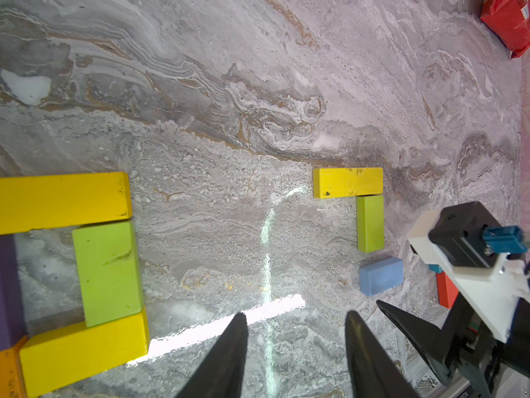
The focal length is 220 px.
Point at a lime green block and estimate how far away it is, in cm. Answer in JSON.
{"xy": [106, 249], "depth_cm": 14.5}
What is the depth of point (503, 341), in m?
0.164
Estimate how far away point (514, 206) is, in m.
0.468
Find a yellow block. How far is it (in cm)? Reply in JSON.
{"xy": [95, 199], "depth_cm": 14.2}
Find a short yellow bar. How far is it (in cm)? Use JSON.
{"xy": [336, 183], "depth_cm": 23.2}
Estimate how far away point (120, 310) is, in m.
0.150
